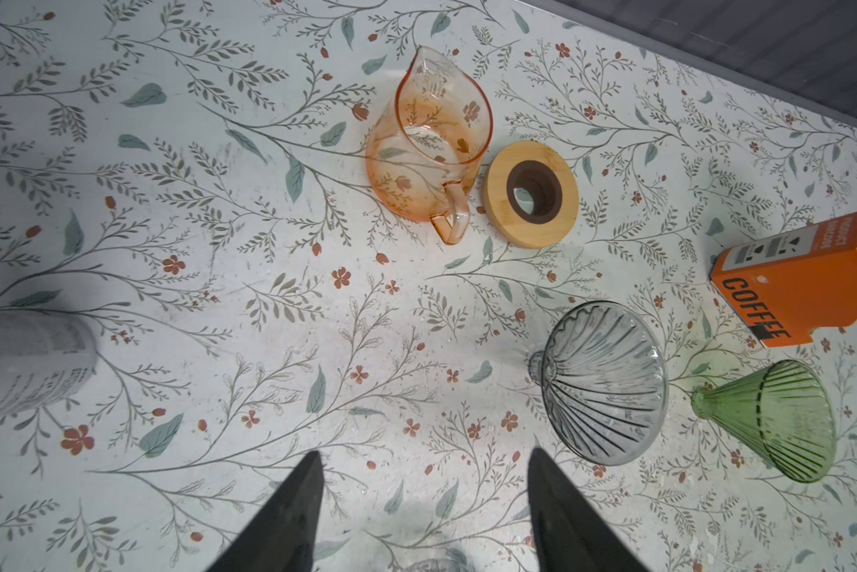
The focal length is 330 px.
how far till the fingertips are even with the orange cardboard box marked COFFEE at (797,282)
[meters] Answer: 0.227 m
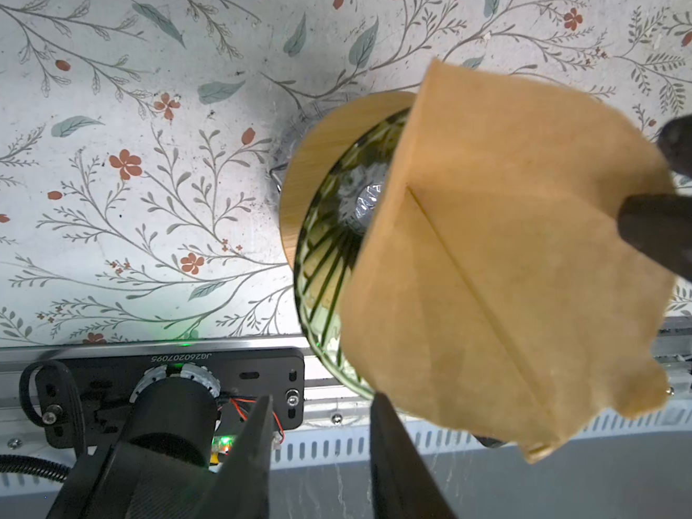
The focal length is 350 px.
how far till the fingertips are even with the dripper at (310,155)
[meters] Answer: 0.080 m
